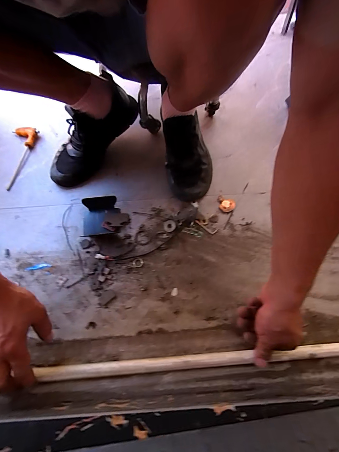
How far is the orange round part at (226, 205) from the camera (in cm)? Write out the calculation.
Endpoints: (218, 206), (235, 206)
Physical size ≈ 3.9 cm
Size in the image = 235 - 218 = 17 px
Focal length ≈ 240 px
Depth = focal length * physical size / size in the image = 240 * 3.9 / 17 = 55.1 cm
